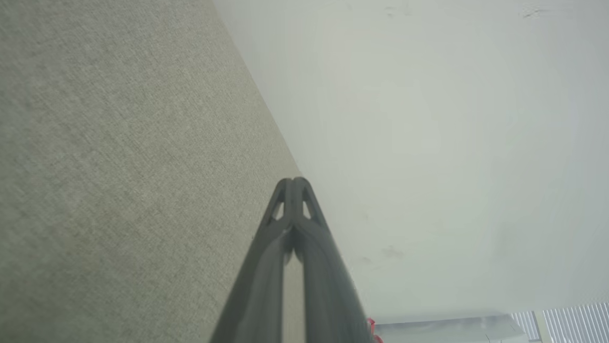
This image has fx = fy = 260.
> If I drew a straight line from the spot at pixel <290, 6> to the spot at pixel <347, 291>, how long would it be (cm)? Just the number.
56.6
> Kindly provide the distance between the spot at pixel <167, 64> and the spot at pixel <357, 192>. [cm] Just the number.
62.6
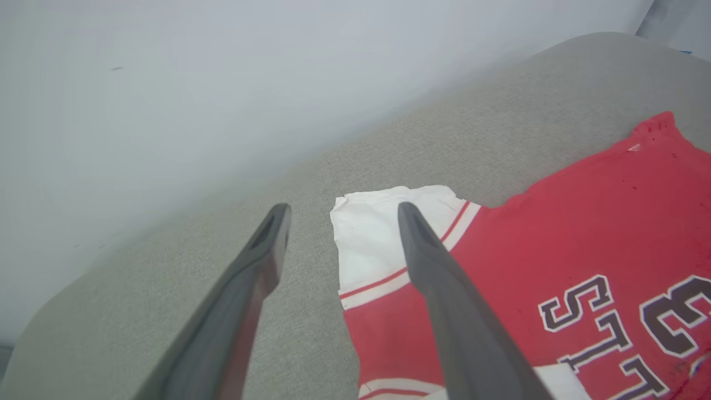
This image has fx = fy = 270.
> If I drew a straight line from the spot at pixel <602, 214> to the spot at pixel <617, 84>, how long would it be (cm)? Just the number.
28.0
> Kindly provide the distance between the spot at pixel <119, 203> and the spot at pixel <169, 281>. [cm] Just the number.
25.0
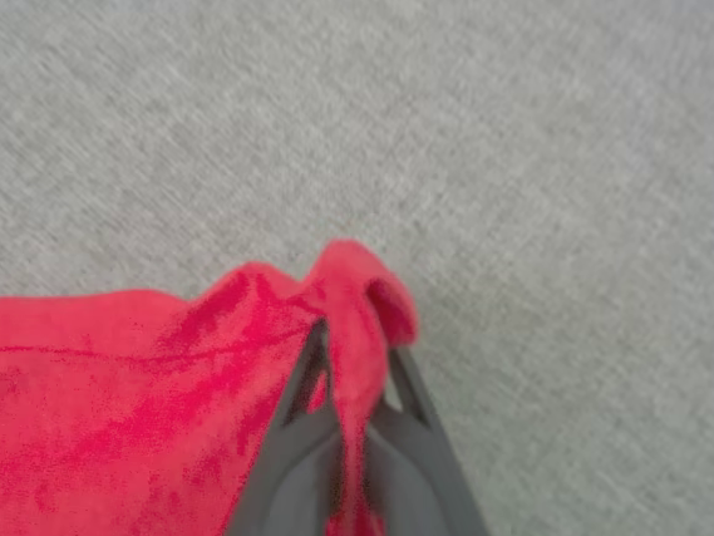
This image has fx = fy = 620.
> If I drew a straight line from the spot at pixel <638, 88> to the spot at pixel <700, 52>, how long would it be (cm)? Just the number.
2.5
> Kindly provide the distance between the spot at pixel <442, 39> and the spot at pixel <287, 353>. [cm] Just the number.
8.8
